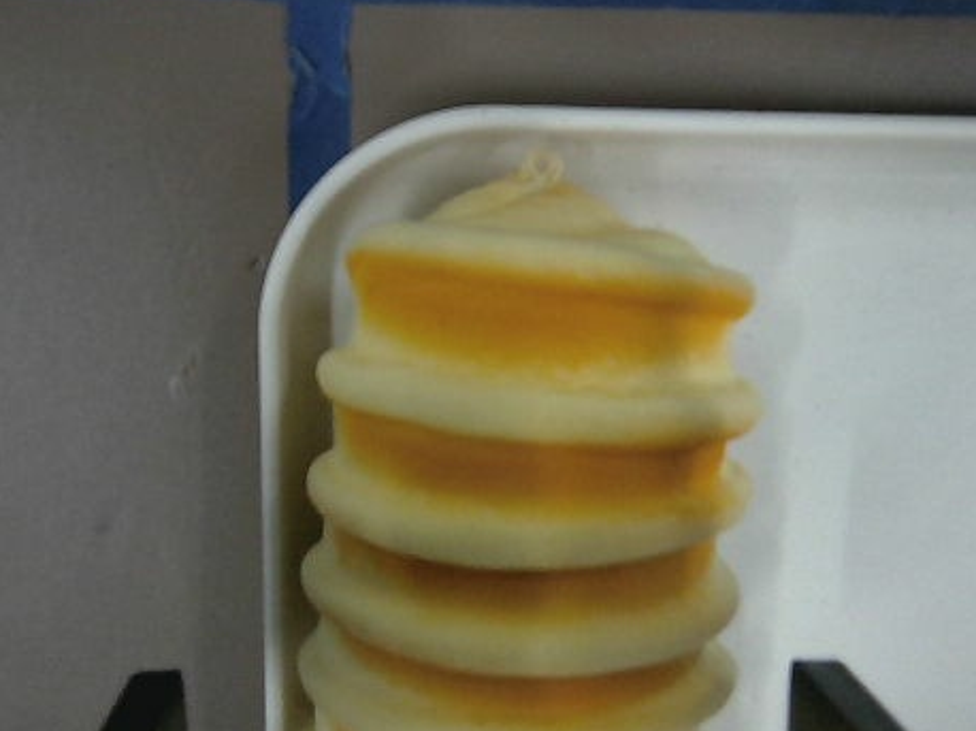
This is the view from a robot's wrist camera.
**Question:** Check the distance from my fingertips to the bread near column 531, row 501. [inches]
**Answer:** roughly 1.9 inches

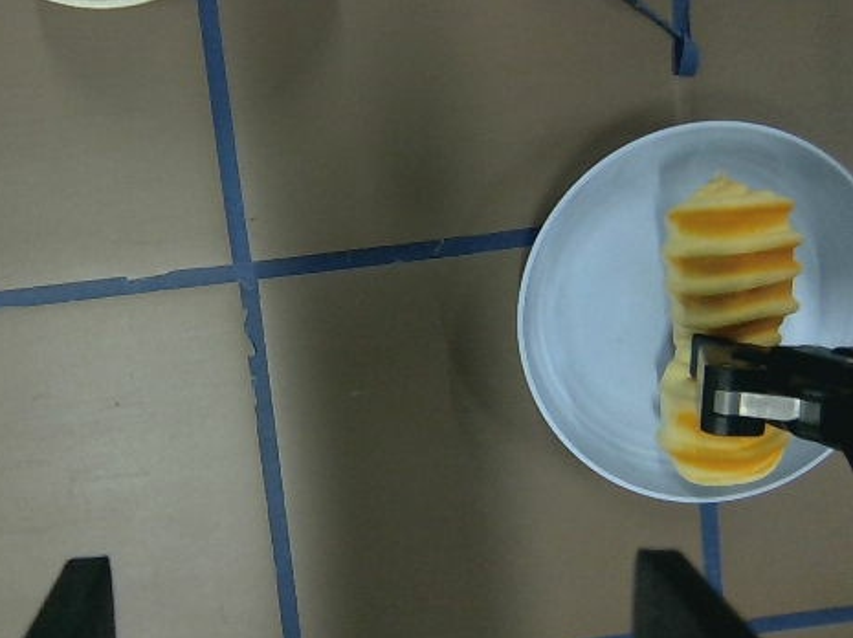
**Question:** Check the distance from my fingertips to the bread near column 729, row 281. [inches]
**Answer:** roughly 12.7 inches

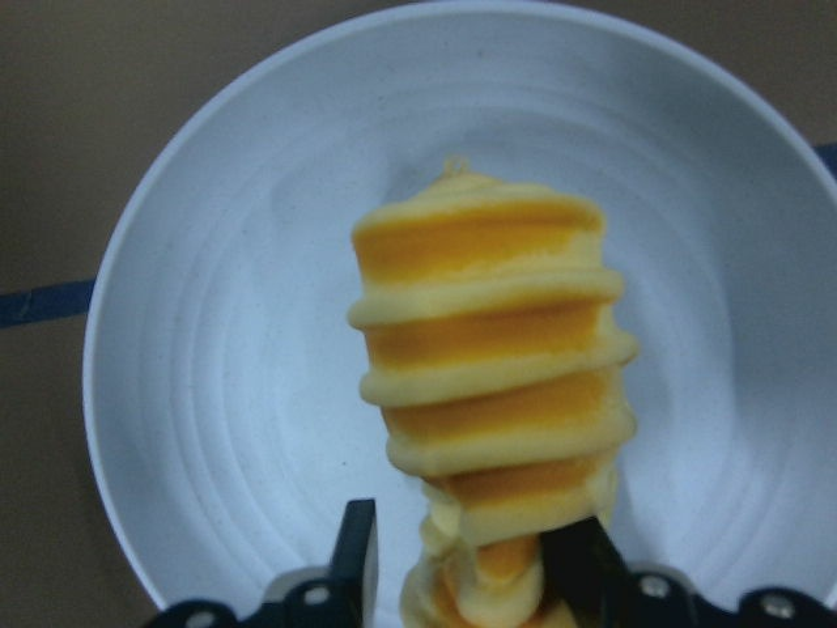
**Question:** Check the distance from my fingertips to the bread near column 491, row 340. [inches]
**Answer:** roughly 2.6 inches

